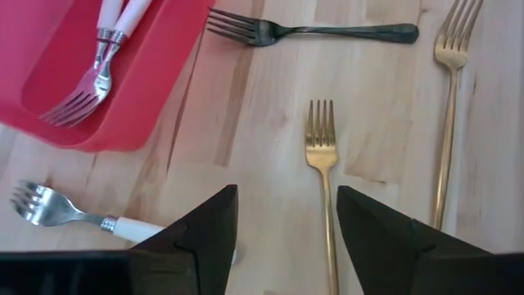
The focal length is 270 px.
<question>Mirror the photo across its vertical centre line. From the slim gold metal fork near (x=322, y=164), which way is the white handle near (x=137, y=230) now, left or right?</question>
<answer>Right</answer>
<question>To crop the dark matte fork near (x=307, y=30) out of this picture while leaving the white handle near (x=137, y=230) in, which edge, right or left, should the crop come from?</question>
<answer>Right</answer>
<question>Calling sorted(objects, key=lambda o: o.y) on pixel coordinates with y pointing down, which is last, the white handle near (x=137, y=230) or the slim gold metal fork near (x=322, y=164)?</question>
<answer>The white handle</answer>
